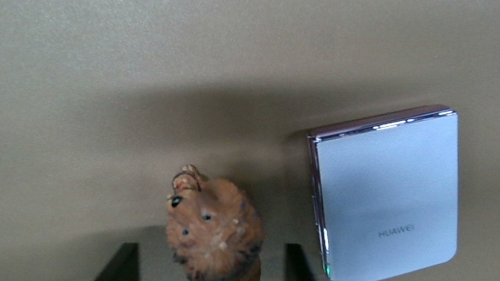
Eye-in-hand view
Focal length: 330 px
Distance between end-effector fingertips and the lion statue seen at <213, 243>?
The gap is 6.5 cm.
